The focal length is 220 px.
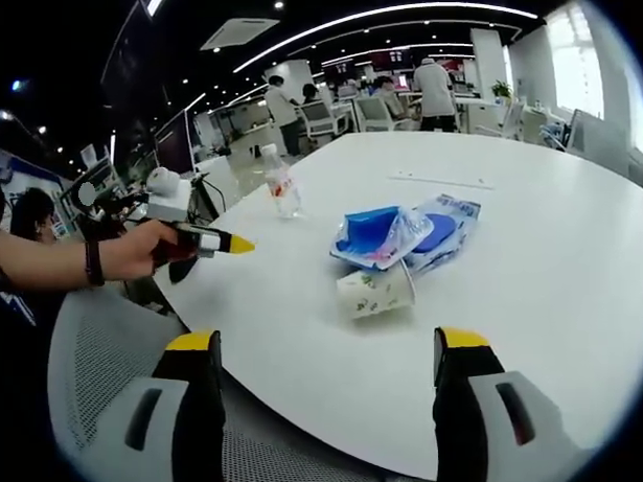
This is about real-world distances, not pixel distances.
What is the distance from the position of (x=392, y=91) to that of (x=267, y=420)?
2.775m

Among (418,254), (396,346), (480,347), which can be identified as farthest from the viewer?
(418,254)

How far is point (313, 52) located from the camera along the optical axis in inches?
165.31

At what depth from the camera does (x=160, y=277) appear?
18.24 inches

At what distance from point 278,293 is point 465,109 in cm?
303.5

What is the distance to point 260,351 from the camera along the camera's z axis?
0.255 meters

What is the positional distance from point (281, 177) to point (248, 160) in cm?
479.7

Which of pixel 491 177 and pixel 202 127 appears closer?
pixel 491 177

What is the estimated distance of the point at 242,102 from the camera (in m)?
4.495

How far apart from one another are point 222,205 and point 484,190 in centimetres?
209.4

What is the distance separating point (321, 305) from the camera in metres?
0.295

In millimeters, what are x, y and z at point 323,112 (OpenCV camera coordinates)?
(21, -1717, 2607)

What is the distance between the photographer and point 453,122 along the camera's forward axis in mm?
2003

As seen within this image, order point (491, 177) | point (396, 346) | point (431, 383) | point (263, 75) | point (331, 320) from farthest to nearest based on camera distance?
point (263, 75)
point (491, 177)
point (331, 320)
point (396, 346)
point (431, 383)

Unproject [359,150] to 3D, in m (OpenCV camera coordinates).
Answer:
(0.152, -0.369, 0.837)

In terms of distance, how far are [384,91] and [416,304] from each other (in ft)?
8.450

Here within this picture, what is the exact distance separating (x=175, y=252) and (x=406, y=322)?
33.6 centimetres

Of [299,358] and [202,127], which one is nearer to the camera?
[299,358]

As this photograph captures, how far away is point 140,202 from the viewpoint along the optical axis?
0.783ft

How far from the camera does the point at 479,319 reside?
8.09 inches

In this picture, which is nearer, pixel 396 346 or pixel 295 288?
pixel 396 346

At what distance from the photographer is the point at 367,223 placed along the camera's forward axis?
287 millimetres

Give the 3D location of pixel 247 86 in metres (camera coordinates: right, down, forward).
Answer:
(-1.913, -3.929, 4.404)
